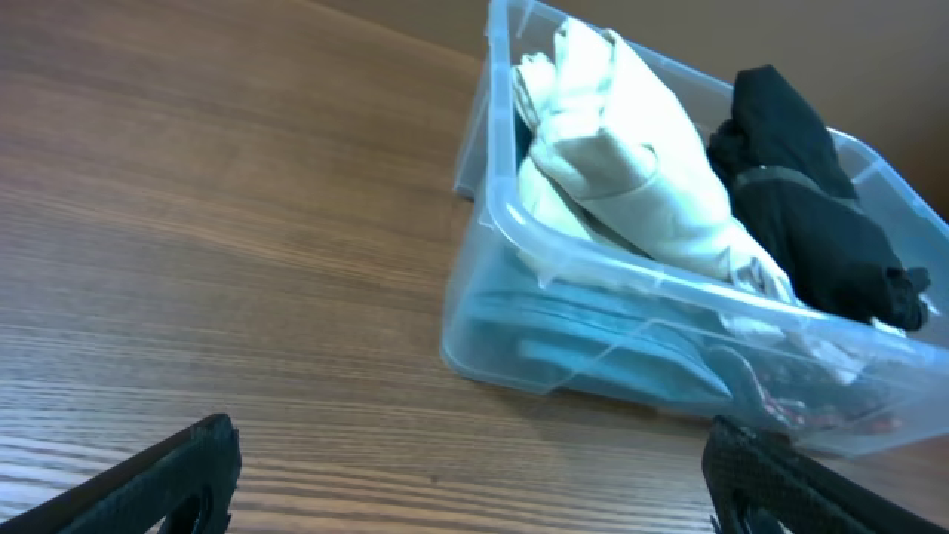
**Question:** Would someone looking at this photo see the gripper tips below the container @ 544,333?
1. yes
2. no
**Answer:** 1

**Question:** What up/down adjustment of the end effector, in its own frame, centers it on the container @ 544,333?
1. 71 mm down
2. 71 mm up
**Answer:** 1

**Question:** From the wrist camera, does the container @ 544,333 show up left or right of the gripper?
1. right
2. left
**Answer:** 1

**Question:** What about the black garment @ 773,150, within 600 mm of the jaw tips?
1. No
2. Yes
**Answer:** 2

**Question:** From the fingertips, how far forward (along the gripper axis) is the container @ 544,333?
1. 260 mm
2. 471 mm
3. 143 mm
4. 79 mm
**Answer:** 3

